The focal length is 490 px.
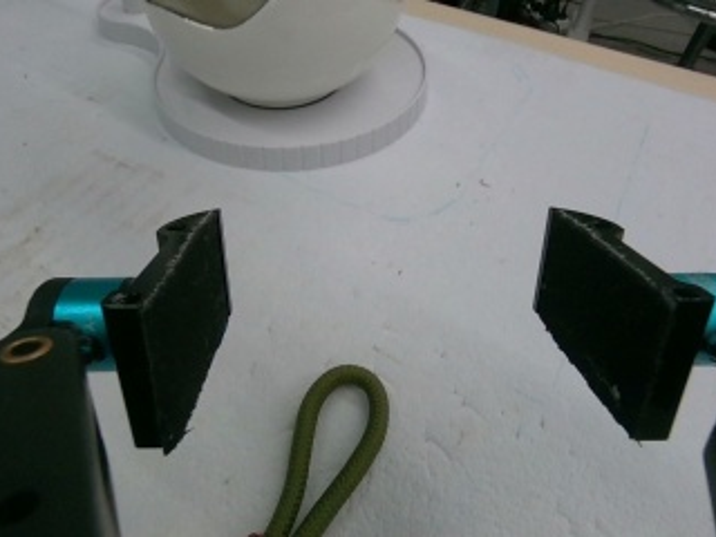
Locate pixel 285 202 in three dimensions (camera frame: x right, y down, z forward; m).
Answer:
(-0.036, -0.033, 0.240)

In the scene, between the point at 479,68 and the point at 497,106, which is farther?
the point at 479,68

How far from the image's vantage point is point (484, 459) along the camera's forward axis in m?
0.164

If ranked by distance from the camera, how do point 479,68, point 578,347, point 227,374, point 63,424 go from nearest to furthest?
point 63,424 → point 578,347 → point 227,374 → point 479,68

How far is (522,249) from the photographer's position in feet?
0.734

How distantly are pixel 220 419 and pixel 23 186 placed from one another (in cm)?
17.2

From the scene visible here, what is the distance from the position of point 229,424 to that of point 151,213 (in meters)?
0.117

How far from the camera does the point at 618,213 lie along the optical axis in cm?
24.0

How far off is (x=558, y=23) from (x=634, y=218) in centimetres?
184.8

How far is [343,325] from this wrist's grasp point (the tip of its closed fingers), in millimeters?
86

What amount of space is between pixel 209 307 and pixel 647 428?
3.26 inches

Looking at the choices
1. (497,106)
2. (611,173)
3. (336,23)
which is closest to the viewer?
(336,23)

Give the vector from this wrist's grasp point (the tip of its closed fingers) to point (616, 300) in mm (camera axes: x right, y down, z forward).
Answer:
(40, -1, -26)

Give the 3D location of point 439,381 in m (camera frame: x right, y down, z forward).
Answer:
(0.030, 0.042, 0.182)

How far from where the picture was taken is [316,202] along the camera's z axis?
0.241 m

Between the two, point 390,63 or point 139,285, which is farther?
point 390,63

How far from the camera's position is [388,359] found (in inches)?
7.36

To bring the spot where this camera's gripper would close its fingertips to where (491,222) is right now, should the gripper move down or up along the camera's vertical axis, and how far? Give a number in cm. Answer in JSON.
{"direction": "up", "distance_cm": 2.8}

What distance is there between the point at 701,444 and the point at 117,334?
188 millimetres

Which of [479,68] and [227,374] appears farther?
[479,68]

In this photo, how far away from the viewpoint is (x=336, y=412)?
0.566ft

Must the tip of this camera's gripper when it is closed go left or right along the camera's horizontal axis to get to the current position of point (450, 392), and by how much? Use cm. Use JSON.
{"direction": "right", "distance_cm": 2.8}

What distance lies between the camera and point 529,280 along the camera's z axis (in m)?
0.212

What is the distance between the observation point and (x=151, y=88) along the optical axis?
0.994 ft

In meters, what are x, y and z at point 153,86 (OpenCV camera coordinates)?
(-0.131, -0.117, 0.305)

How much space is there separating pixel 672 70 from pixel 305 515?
36.4 cm

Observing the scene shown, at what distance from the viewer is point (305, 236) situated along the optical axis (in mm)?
226
